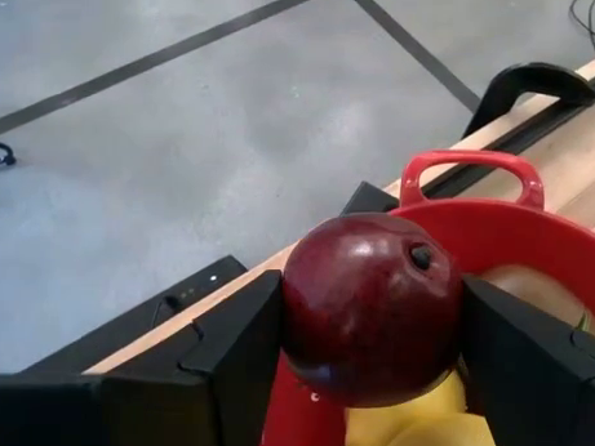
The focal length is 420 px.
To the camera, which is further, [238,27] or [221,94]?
[238,27]

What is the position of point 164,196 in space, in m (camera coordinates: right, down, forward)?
(-0.423, -0.085, 1.382)

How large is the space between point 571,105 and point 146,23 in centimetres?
175.4

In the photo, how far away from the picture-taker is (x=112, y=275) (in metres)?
1.269

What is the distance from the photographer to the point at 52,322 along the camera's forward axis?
1214 millimetres

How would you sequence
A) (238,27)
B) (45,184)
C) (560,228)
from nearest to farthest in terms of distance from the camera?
1. (560,228)
2. (45,184)
3. (238,27)

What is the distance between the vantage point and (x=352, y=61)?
63.94 inches

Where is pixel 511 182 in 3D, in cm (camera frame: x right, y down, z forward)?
(20.4, -3.9, 38.2)

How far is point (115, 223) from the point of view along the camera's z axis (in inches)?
52.95

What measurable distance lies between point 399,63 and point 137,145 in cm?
102.0

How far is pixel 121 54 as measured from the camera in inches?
65.88

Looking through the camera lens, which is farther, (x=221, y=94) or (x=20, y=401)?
(x=221, y=94)

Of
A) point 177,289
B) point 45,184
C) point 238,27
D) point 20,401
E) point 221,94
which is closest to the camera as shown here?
point 20,401

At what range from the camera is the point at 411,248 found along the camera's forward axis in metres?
0.092

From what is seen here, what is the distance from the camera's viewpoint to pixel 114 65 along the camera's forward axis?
1.650m

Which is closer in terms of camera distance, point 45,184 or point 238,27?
point 45,184

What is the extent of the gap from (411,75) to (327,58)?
1.093ft

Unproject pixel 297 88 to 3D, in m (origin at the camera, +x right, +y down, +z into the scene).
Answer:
(0.003, -0.503, 1.570)

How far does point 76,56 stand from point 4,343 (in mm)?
1089

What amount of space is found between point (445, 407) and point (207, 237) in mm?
1218

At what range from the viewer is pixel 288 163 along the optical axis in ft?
4.668

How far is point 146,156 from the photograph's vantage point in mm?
1452

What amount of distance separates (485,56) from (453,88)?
248 millimetres
